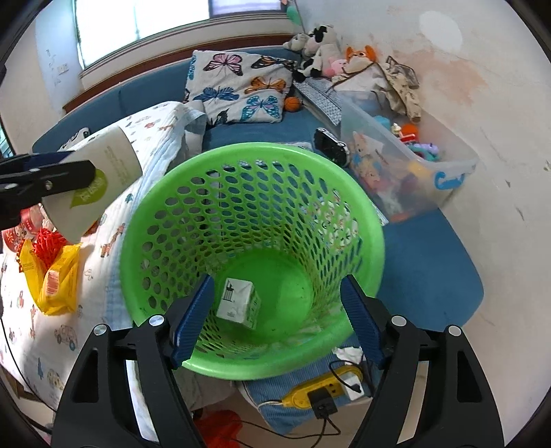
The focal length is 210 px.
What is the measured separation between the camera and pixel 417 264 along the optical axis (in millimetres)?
471

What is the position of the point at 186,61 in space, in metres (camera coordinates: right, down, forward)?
(-0.532, -0.937, 0.889)

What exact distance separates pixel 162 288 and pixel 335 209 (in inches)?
9.03

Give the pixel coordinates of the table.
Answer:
(69, 330)

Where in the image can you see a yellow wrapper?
[57, 279]

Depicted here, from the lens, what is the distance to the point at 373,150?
1.717 ft

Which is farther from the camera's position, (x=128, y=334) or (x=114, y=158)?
(x=114, y=158)

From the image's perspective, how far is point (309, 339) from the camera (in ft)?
0.485

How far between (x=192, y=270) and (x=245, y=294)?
0.308 feet

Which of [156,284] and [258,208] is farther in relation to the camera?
[258,208]

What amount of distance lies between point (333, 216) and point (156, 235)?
0.221 metres

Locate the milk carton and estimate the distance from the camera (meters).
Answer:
(238, 303), 0.285 meters

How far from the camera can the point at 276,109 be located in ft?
3.144

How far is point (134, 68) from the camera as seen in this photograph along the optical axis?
947 millimetres

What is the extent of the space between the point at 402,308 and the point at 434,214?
0.364 meters

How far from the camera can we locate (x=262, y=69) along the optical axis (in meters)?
0.926

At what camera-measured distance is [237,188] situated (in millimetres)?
310

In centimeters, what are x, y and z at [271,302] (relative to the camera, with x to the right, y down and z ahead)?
(-1.1, 15.2, 38.4)

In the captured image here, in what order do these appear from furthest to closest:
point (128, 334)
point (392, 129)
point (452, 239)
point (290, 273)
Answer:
point (392, 129)
point (452, 239)
point (290, 273)
point (128, 334)

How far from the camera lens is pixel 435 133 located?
1.715 feet
